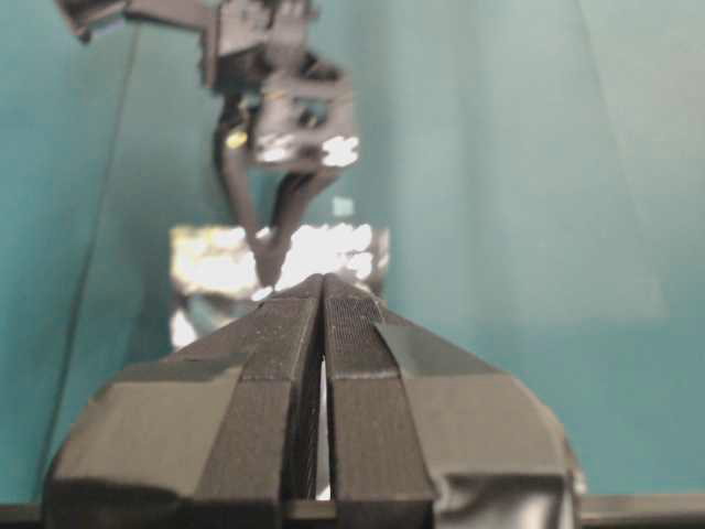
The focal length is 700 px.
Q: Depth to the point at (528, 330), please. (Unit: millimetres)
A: approximately 389 millimetres
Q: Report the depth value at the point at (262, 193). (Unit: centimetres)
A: approximately 42.5 centimetres
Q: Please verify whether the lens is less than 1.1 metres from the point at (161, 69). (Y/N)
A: Y
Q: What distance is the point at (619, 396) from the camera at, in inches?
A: approximately 14.6 inches
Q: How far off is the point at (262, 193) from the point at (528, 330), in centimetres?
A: approximately 17.5 centimetres
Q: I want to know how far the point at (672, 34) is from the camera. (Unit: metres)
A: approximately 0.529 metres
